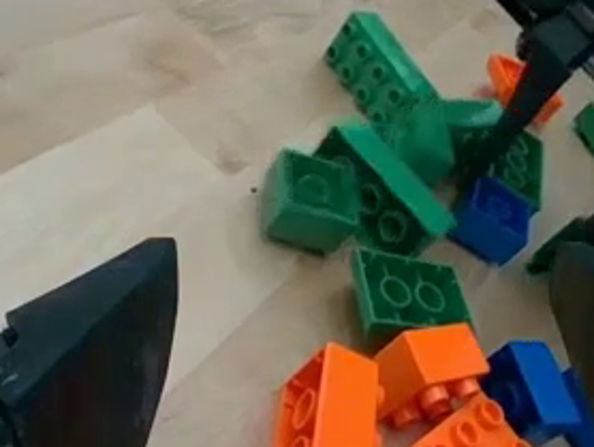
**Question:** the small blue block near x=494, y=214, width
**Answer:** About 1.5 in.

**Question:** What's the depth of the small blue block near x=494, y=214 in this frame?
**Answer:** About 13.2 in.

